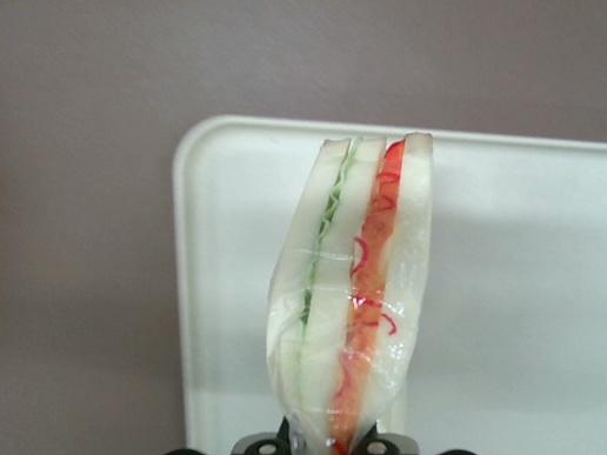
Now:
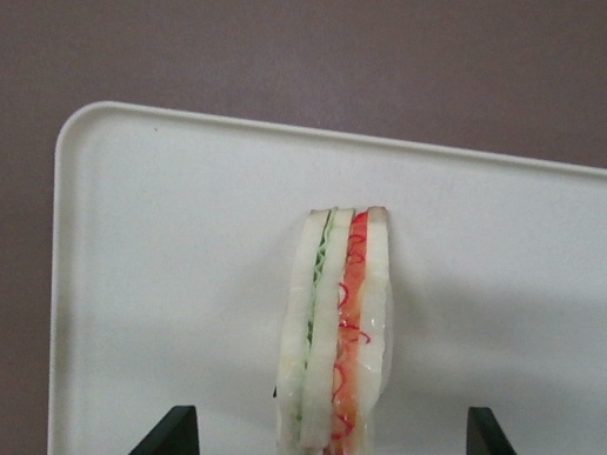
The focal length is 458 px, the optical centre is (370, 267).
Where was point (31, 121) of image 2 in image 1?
[142, 139]
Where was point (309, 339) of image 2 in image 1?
moved
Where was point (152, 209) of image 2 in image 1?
[275, 221]
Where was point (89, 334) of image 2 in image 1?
[217, 346]
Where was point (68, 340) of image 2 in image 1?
[198, 353]
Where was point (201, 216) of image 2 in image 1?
hidden
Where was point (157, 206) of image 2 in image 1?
[279, 218]
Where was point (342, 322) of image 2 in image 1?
moved
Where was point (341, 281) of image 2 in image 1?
moved
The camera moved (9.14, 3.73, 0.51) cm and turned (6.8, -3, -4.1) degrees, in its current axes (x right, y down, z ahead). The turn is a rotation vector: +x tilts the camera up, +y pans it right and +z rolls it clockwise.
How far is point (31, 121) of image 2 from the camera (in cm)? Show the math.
In image 1: (142, 139)
Lens distortion: small
Without the rotation = (142, 139) rotated by (-6.8, 3, 4.1) degrees = (184, 184)
Parallax in x = 184 - 31 = 153 px
Pixels from centre = 184 - 370 = -186 px
Depth = (focal length * move right - pixels from centre * move ahead) / parallax = (458 * 9.14 - (-186) * 0.51) / 153 = (4186.12 - (-94.86)) / 153 = 4280.98 / 153 = 28.0 cm
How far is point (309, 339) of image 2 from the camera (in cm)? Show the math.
In image 1: it moved, so can't triangulate
Estimated depth ≈ 21.1 cm
